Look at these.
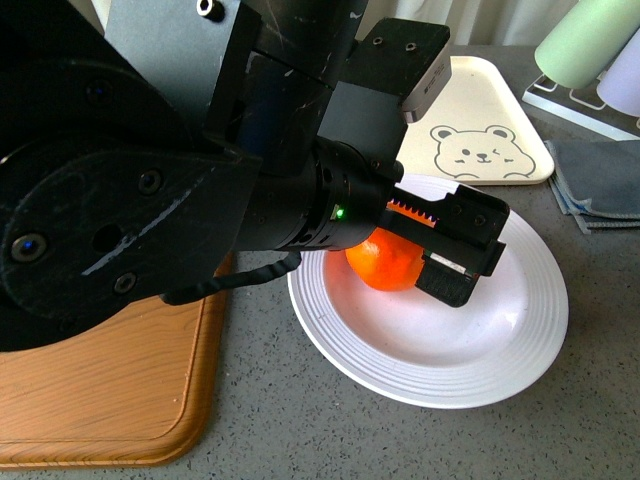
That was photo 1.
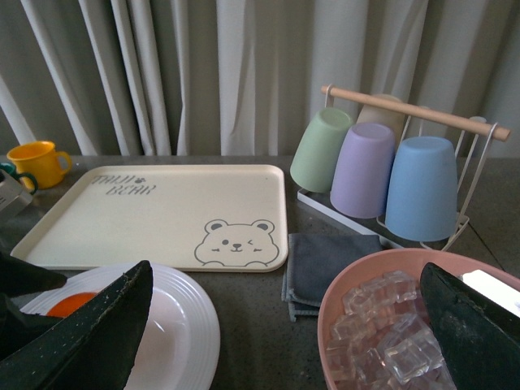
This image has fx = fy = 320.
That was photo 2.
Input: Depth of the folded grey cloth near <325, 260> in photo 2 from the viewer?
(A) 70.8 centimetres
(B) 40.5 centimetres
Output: B
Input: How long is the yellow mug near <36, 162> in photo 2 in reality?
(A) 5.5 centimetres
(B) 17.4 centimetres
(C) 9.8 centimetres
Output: C
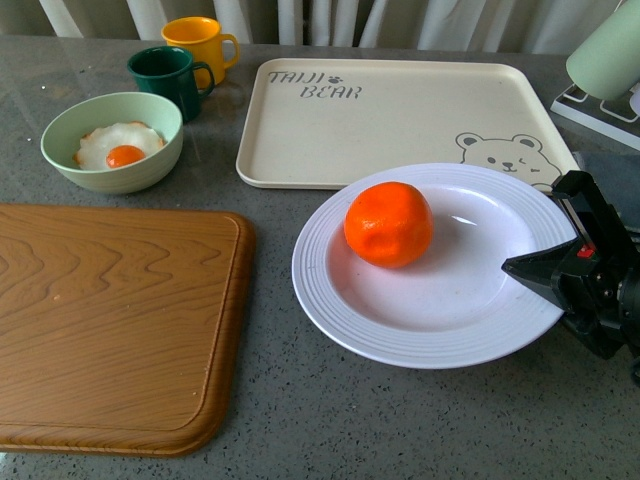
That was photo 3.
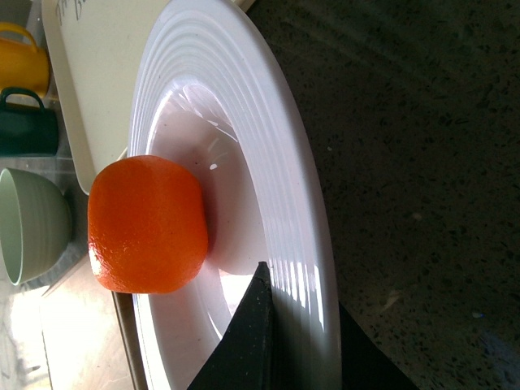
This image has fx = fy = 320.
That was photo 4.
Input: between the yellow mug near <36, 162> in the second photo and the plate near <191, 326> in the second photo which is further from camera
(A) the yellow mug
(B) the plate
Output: A
